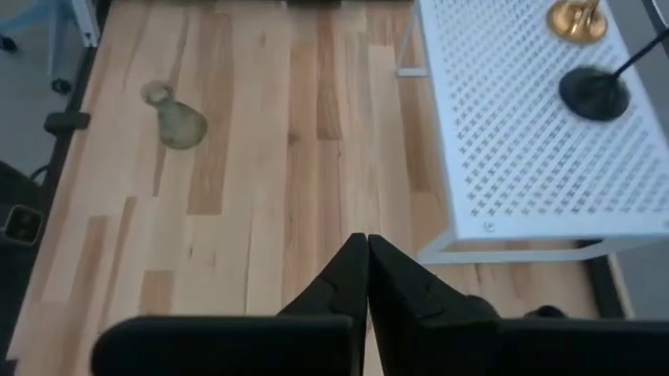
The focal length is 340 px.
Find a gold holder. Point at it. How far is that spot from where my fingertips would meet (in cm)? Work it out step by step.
Where the fingertips would meet: pixel (368, 247), depth ≈ 10.9 cm
Gold holder: pixel (577, 21), depth ≈ 38.2 cm
Forward = object depth - fingertip depth = 38.2 - 10.9 = 27.3 cm
Right of the fingertips ≈ 26.5 cm
Down from the fingertips ≈ -21.1 cm
Distance = √(forward² + right² + down²) = √(27.3² + 26.5² + (-21.1)²) = 43.5 cm
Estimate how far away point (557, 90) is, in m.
0.36
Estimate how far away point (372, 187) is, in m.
0.48
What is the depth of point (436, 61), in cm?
37.1
